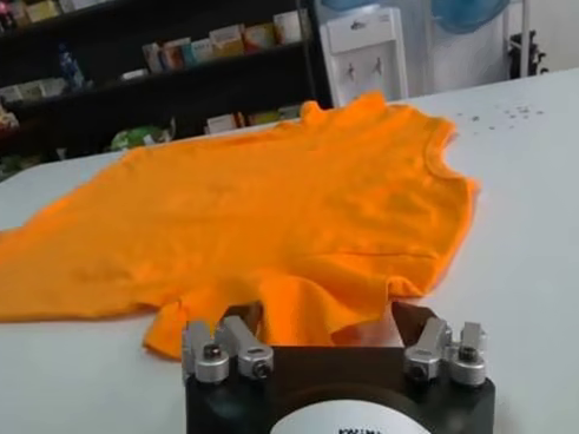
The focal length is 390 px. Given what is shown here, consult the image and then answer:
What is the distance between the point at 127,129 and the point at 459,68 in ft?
5.733

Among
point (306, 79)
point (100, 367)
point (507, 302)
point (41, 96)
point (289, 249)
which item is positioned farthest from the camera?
point (41, 96)

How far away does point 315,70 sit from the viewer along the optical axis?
177.0 cm

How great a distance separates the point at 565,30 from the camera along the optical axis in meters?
1.588

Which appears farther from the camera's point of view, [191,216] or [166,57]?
[166,57]

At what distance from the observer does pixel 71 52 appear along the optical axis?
207.7 cm

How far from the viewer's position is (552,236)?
26.3 centimetres

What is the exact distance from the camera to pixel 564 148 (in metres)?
0.365

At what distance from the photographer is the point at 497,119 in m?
0.462

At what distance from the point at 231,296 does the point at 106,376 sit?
0.095 meters

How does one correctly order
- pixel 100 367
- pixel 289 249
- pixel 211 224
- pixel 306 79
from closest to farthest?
pixel 100 367 → pixel 289 249 → pixel 211 224 → pixel 306 79

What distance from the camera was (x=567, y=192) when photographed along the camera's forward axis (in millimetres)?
302

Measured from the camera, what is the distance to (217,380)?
5.79 inches

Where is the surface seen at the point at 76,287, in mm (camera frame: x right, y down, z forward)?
(-191, 63, 354)

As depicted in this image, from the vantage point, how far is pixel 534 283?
23.2cm

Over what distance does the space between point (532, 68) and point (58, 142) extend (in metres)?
2.494

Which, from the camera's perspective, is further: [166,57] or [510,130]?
[166,57]

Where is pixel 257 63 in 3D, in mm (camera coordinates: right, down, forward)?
(-151, -737, 1875)

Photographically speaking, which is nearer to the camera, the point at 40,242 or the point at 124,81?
the point at 40,242

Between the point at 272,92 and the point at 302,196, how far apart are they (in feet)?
5.380

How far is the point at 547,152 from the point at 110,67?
2.208 m

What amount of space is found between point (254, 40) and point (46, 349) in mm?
1716

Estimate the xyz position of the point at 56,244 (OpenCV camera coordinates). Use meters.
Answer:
(-0.263, 0.031, 0.446)
